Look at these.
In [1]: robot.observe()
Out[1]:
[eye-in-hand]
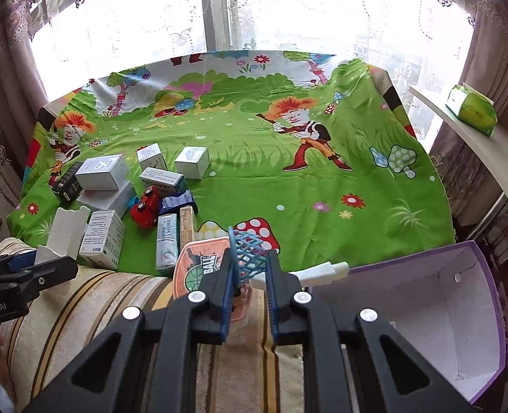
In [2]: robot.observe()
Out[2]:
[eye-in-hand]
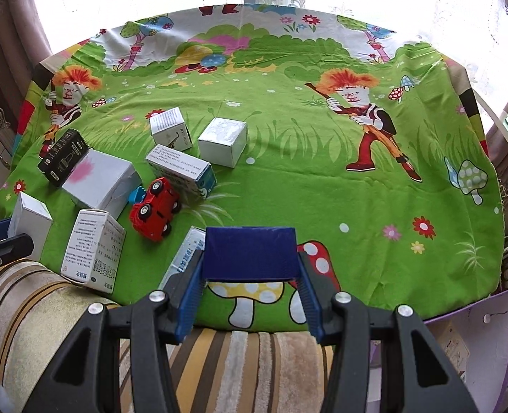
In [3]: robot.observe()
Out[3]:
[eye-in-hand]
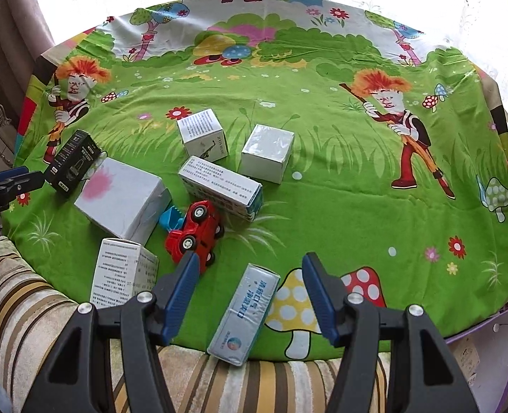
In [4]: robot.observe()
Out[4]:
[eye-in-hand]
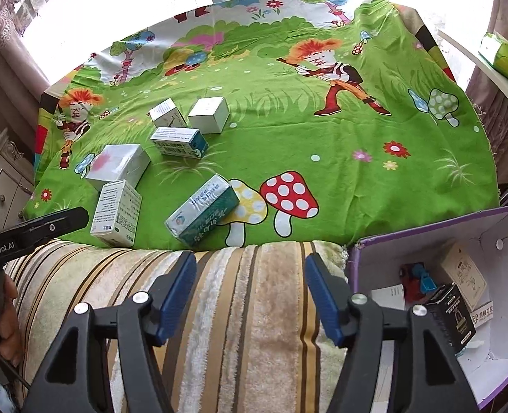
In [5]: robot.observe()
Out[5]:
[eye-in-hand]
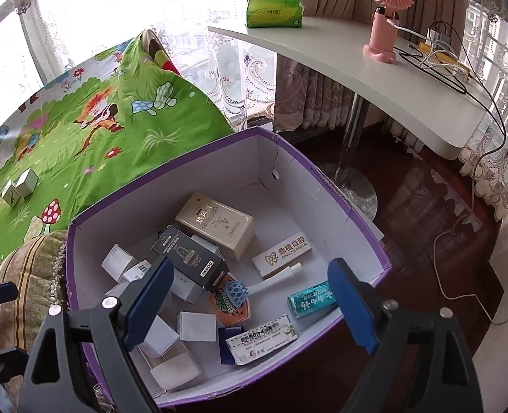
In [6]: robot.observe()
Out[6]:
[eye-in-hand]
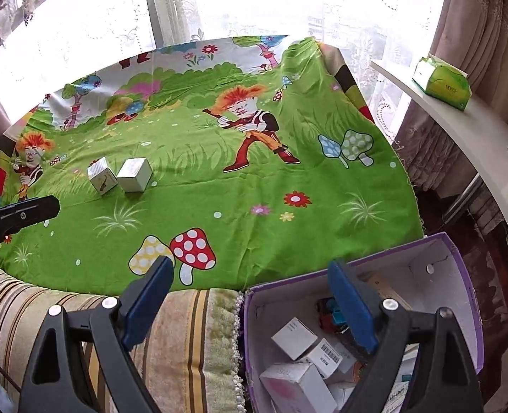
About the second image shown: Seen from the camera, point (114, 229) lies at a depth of 17 centimetres.
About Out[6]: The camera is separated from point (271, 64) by 46 centimetres.
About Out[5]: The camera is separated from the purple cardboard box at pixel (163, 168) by 25 centimetres.
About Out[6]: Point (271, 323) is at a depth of 28 centimetres.
